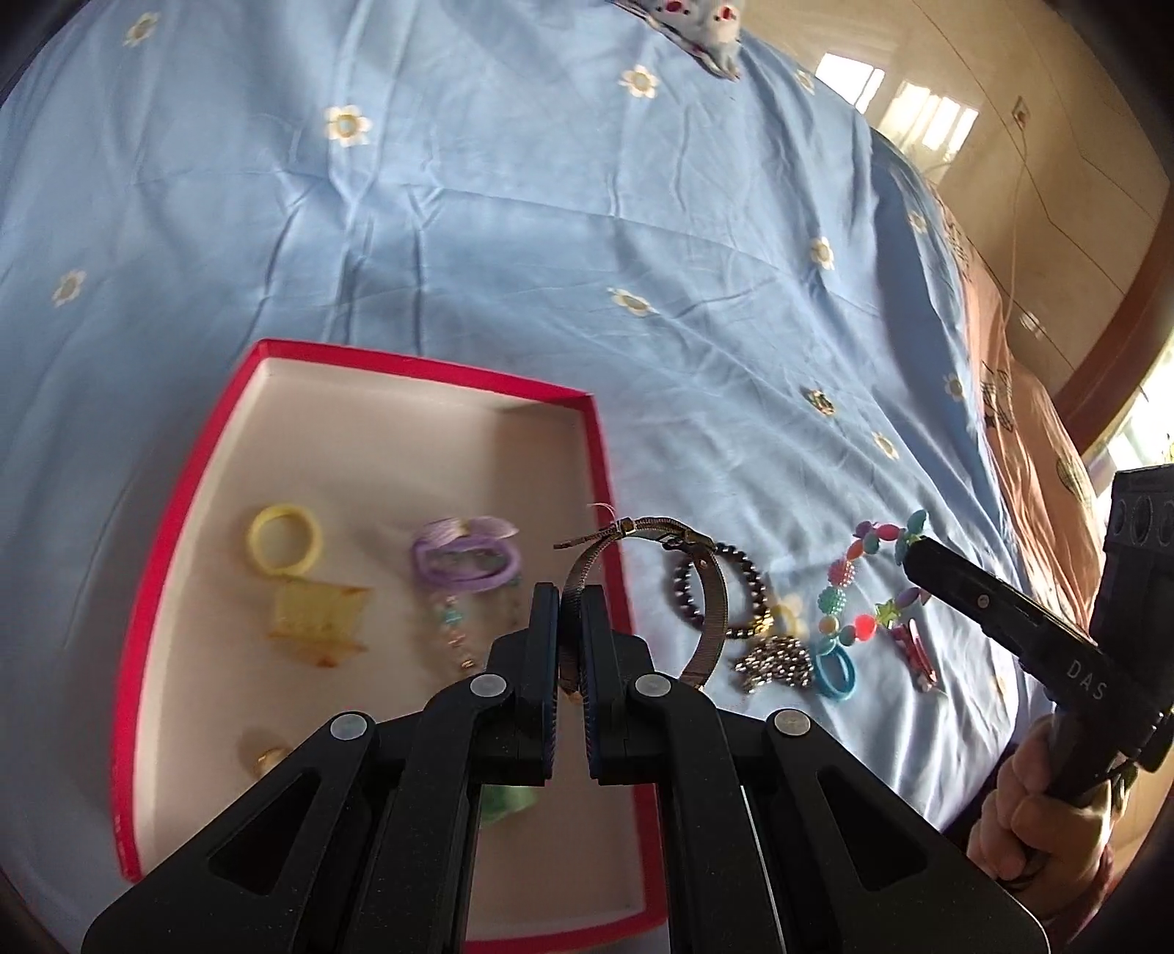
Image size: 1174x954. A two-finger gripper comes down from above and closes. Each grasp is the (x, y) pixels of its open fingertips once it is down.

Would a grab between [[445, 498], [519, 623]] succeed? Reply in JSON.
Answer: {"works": true}

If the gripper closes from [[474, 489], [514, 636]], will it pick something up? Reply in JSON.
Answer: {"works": true}

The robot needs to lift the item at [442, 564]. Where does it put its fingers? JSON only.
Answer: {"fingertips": [[384, 554], [539, 561]]}

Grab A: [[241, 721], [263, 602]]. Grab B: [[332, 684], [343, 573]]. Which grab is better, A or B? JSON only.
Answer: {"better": "B", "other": "slips"}

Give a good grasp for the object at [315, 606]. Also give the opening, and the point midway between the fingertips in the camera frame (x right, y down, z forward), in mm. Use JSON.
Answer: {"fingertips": [[321, 679], [332, 575]], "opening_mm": 46, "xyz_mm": [-99, 60, 162]}

